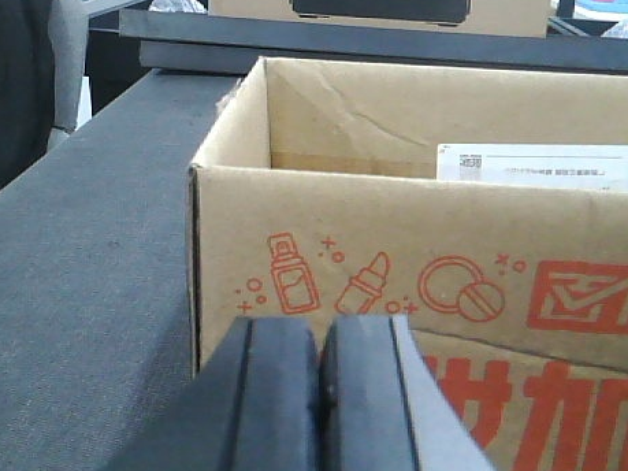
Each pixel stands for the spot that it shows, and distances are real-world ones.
Operator: Between point (561, 200) and point (353, 347), how far is it?
Robot: around 12.6 cm
Operator: Pick the farther one: point (353, 347) or point (400, 245).
Robot: point (400, 245)
Operator: How far away does point (561, 200) sit from the point where this was shot?
Robot: around 19.7 cm
Operator: Is point (149, 304) more distant from the camera than 97 cm? (yes/no)
Robot: no
Operator: what is the distance from camera to point (364, 169) minus the distance to point (547, 301)
Robot: around 13.6 cm
Operator: Give the depth of point (419, 106) relative to the camera.
Robot: around 33.4 cm
